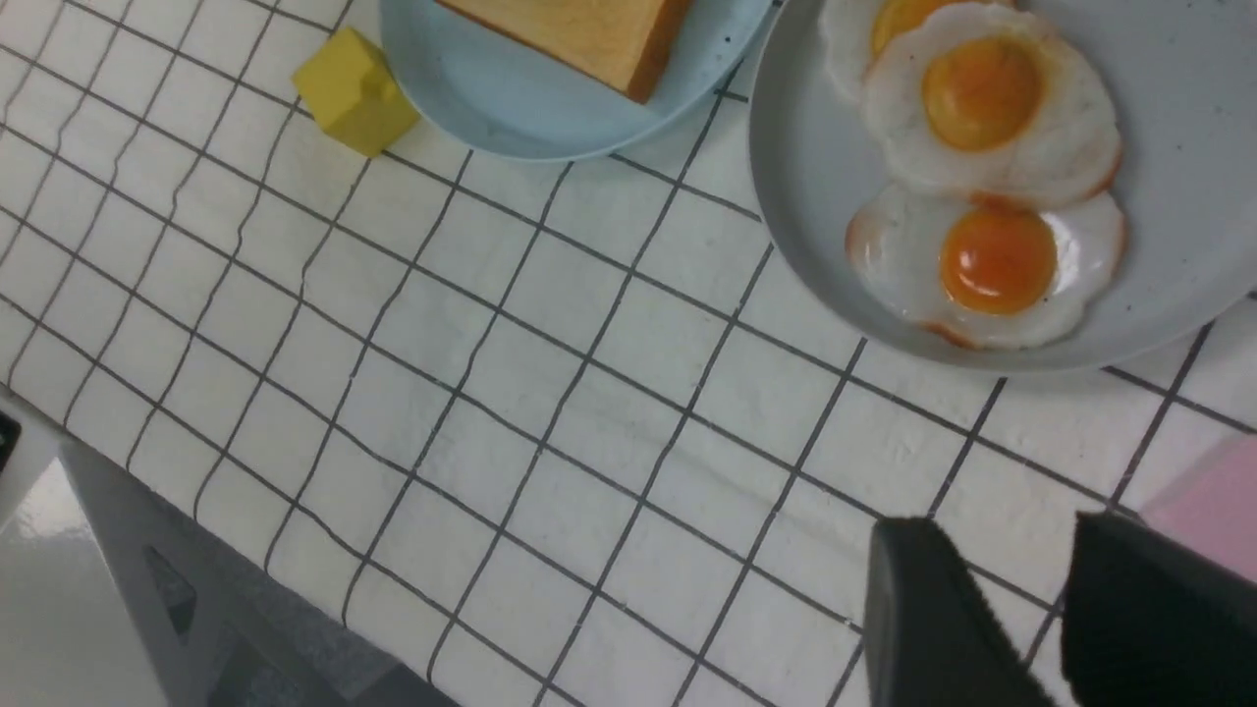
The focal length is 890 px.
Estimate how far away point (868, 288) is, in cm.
32.2
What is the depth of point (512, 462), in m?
0.363
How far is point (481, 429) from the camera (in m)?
0.371
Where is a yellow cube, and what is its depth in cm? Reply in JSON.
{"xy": [355, 90], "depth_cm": 37.4}
